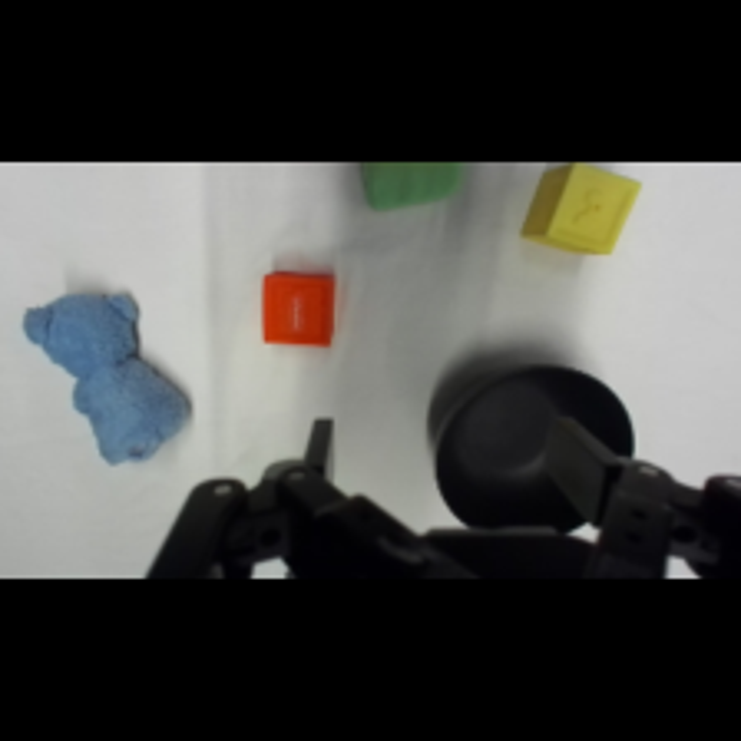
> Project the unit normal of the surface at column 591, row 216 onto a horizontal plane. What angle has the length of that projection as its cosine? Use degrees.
88
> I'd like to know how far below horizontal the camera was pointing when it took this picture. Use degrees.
74
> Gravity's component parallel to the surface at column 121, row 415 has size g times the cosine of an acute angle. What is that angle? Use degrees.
68
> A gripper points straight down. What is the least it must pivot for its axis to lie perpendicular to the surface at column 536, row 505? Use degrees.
59
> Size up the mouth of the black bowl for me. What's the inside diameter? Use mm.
163
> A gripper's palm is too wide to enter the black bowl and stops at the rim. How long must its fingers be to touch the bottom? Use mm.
52
